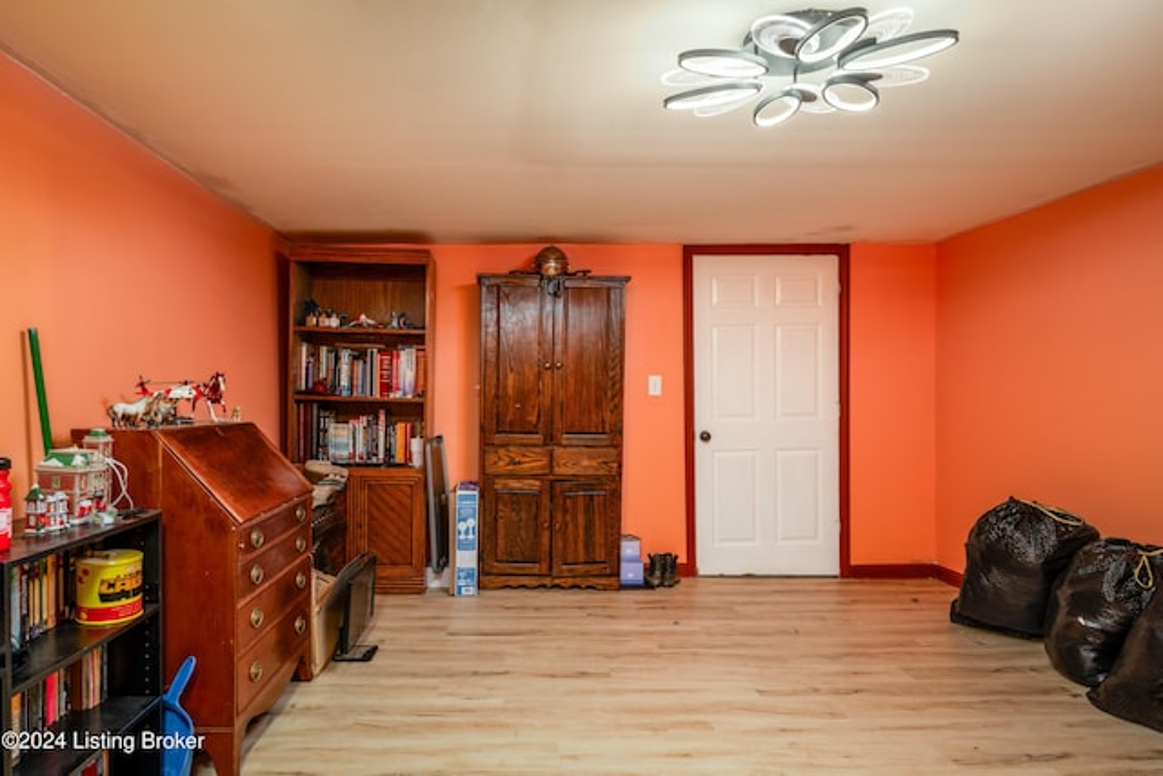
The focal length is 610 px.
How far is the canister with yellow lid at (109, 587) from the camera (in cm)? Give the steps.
Endpoints: (108, 549), (108, 626)
Physical size ≈ 21.9 cm
Apparent size = 626 - 549 = 77 px
Distance from the camera = focal length · physical size / apparent size = 610 · 21.9 / 77 = 173.5 cm
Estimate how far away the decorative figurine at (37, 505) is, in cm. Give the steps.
Endpoints: (36, 483), (36, 533)
Physical size ≈ 13.3 cm
Apparent size = 533 - 483 = 50 px
Distance from the camera = focal length · physical size / apparent size = 610 · 13.3 / 50 = 162.3 cm
